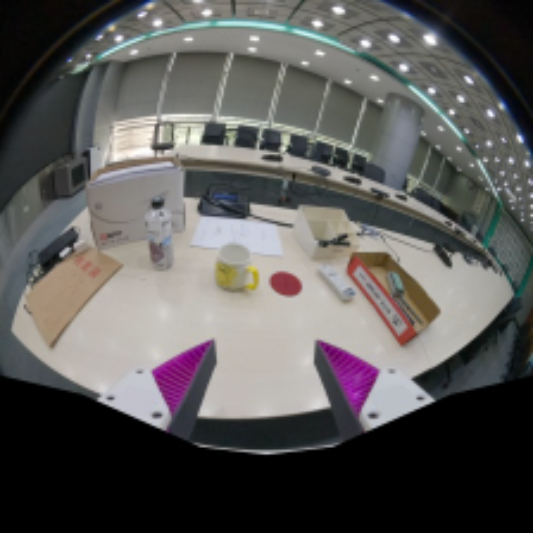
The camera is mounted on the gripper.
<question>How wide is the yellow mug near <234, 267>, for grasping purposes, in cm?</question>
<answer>around 8.7 cm</answer>
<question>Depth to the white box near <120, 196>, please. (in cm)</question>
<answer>around 44.8 cm</answer>
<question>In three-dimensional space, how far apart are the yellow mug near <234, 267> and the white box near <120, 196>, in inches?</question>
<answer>around 15.5 in</answer>
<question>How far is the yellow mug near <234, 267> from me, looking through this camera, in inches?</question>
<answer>around 18.0 in</answer>
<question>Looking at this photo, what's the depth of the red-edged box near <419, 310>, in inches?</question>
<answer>around 23.1 in</answer>
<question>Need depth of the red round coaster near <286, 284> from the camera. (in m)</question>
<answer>around 0.567 m</answer>
